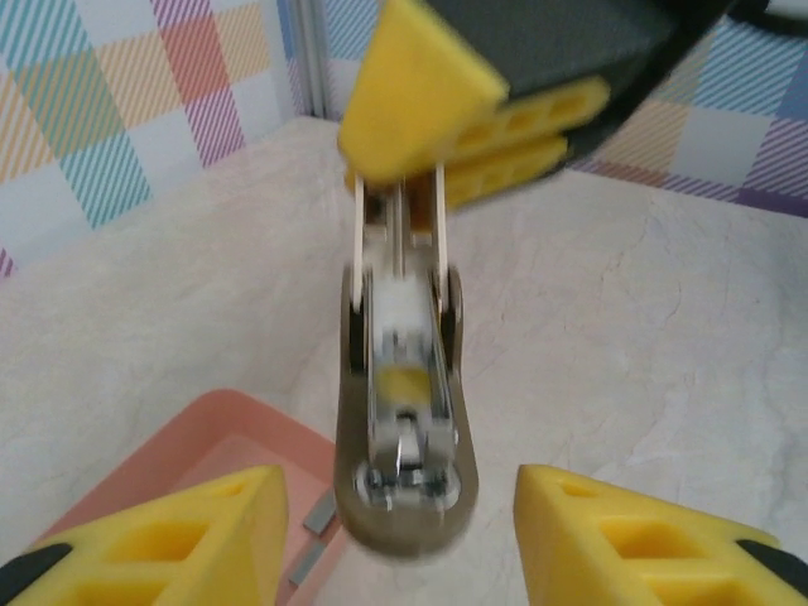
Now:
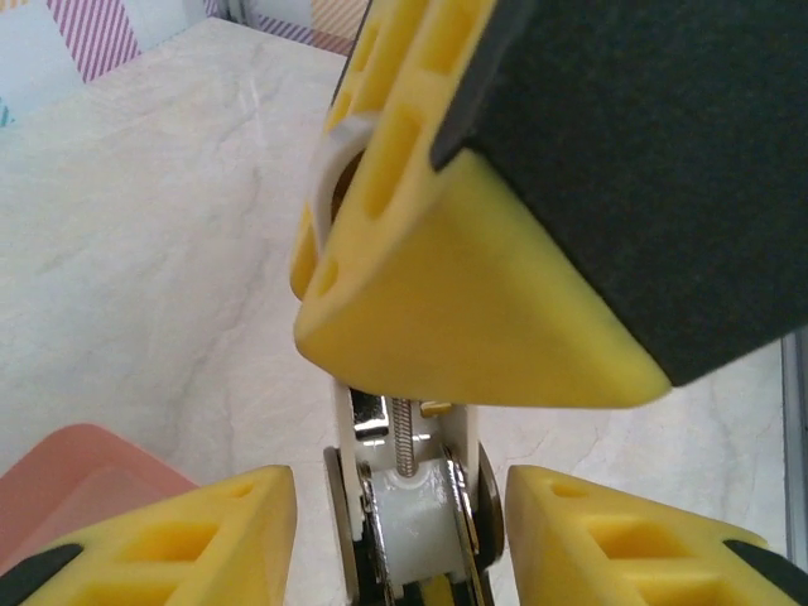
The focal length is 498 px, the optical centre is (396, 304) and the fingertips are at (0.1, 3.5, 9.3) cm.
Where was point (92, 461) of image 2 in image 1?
[230, 422]
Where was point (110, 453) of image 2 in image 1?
[244, 415]
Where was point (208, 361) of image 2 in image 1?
[311, 361]
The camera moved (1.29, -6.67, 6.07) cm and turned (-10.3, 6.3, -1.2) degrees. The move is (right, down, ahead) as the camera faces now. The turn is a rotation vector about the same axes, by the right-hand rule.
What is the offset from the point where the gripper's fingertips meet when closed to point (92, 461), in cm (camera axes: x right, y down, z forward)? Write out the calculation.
Match in image 1: (230, 422)
Lens distortion: small
With the camera's turn undone = (230, 422) rotated by (10.3, -6.3, 1.2) degrees = (170, 329)
Shift in y = 329 - 461 = -132 px
Pixels from centre = 329 - 304 = 25 px
Depth = (focal length · move down - pixels from centre · move ahead) / shift = (498 · (-6.67) - 25 · 6.07) / (-132) = (-3321.66 - 151.75) / (-132) = -3473.41 / (-132) = 26.3 cm
Right of the camera ≈ -16.3 cm
Down from the camera ≈ 8.4 cm
Offset = (right, down, depth) - fingertips = (-16.3, 8.4, 26.3) - (0.1, 3.5, 9.3) = (-16.4, 4.9, 17.0) cm
Would closing now pinch that exact spot? no
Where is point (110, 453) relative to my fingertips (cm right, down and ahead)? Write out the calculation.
Match in image 1: (244, 415)
Lens distortion: small
With the camera's turn undone = (244, 415) rotated by (10.3, -6.3, 1.2) degrees = (185, 322)
Shift in y = 322 - 453 = -131 px
Pixels from centre = 322 - 304 = 18 px
Depth = (focal length · move down - pixels from centre · move ahead) / shift = (498 · (-6.67) - 18 · 6.07) / (-131) = (-3321.66 - 109.26) / (-131) = -3430.92 / (-131) = 26.2 cm
Right of the camera ≈ -15.3 cm
Down from the camera ≈ 8.0 cm
Offset = (right, down, depth) - fingertips = (-15.3, 8.0, 26.2) - (0.1, 3.5, 9.3) = (-15.4, 4.5, 16.9) cm
Would closing now pinch that exact spot? no
